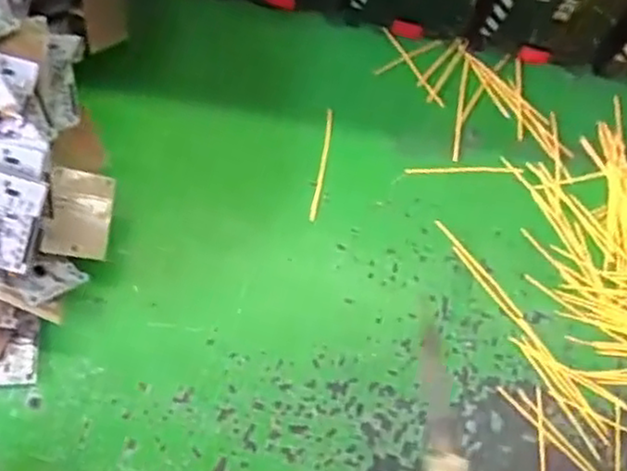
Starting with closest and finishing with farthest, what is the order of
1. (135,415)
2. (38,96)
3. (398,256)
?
(38,96) < (135,415) < (398,256)

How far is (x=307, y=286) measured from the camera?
29.7cm

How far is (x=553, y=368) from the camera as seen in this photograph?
0.29 metres

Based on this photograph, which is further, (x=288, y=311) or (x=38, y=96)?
(x=288, y=311)

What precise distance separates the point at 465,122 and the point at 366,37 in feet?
0.20

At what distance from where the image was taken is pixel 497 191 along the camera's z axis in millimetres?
316

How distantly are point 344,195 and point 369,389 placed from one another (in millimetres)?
83

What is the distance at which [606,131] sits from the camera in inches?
12.88

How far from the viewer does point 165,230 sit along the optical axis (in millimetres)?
300

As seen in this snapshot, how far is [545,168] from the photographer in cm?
32.0

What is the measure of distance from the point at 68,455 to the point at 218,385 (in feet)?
0.20

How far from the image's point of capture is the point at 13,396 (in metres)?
0.27

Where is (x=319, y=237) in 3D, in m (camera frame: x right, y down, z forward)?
(0.003, 0.001, 0.304)

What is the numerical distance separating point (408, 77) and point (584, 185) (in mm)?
92

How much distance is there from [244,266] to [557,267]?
0.13m

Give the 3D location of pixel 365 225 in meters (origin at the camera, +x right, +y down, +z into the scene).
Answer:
(0.022, -0.004, 0.306)

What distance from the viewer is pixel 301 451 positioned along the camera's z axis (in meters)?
0.28

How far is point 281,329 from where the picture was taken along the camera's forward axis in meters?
0.29

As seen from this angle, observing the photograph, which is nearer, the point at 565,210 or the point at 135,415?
the point at 135,415

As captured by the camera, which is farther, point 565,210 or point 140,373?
point 565,210

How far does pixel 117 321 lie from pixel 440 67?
18.4 centimetres

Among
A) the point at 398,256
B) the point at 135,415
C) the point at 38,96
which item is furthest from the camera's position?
the point at 398,256

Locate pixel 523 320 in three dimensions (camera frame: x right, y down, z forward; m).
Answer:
(0.087, 0.035, 0.299)
